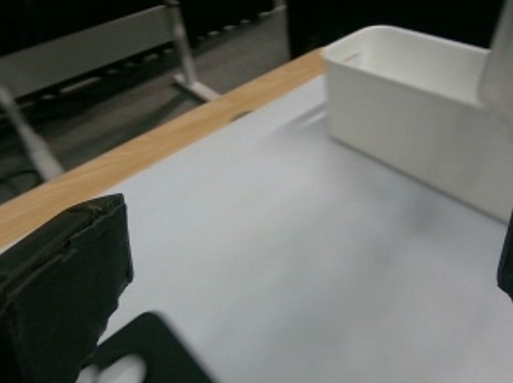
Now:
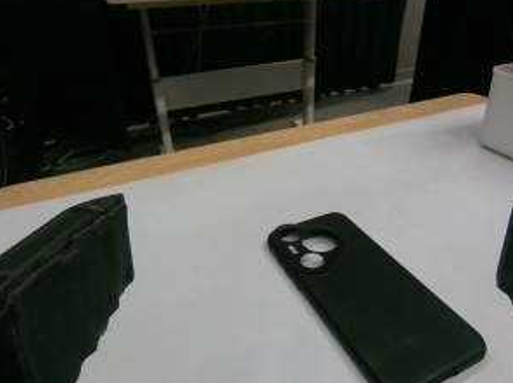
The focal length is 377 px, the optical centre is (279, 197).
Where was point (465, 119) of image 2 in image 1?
[316, 96]
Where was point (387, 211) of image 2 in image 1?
[217, 279]
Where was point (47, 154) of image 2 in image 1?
out of view
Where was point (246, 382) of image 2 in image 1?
out of view
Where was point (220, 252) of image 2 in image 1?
out of view
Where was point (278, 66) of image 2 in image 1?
[137, 18]
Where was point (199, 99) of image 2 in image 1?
[51, 76]
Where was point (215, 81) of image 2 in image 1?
[63, 52]
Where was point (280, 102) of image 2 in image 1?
[155, 55]
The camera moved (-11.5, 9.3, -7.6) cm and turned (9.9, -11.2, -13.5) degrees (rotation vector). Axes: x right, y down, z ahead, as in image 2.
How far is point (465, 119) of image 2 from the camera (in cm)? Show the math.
Same point in image 1: (316, 96)
Lens distortion: small
With the camera's turn undone = (316, 96) rotated by (-9.9, 11.2, 13.5) degrees = (406, 180)
Shift in y = 180 - 119 = 61 px
Pixels from centre = 180 - 197 = -17 px
Depth = (focal length * move down - pixels from centre * move ahead) / shift = (377 * 9.3 - (-17) * (-7.6)) / 61 = (3506.1 - 129.2) / 61 = 3376.9 / 61 = 55.4 cm
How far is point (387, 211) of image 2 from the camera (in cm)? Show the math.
Same point in image 1: (217, 279)
Lens distortion: small
With the camera's turn undone = (217, 279) rotated by (-9.9, 11.2, 13.5) degrees = (264, 339)
Shift in y = 339 - 211 = 128 px
Pixels from centre = 339 - 197 = 142 px
Depth = (focal length * move down - pixels from centre * move ahead) / shift = (377 * 9.3 - 142 * (-7.6)) / 128 = (3506.1 - (-1079.2)) / 128 = 4585.3 / 128 = 35.8 cm
